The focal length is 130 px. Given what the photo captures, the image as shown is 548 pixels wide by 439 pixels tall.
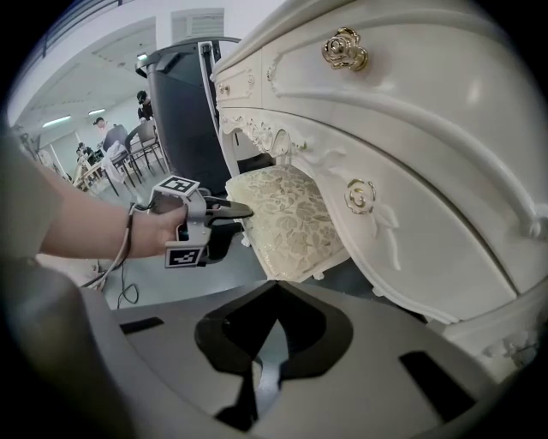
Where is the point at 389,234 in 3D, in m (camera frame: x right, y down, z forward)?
(0.080, 0.011, 0.075)

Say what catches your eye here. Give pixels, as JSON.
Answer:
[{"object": "stool", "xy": [292, 219]}]

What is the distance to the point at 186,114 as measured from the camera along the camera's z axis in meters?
0.510

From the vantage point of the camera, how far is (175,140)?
1.872 feet

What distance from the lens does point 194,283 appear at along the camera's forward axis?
2.152 feet

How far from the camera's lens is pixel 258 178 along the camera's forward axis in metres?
0.360

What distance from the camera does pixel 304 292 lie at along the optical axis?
0.277ft

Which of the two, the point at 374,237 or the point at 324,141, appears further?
the point at 324,141

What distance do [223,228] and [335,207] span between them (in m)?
0.208

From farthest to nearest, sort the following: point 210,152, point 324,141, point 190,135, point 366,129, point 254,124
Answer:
point 210,152 > point 190,135 > point 254,124 > point 324,141 > point 366,129

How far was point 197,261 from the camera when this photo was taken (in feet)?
0.614

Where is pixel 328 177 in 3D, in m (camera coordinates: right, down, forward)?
(0.051, -0.042, 0.123)

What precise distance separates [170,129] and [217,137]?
0.285 meters

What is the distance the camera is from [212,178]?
0.843 meters

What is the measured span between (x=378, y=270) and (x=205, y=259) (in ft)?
0.845

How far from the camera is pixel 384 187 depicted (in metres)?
0.071

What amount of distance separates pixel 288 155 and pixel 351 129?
113 millimetres

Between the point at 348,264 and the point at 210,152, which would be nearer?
the point at 348,264
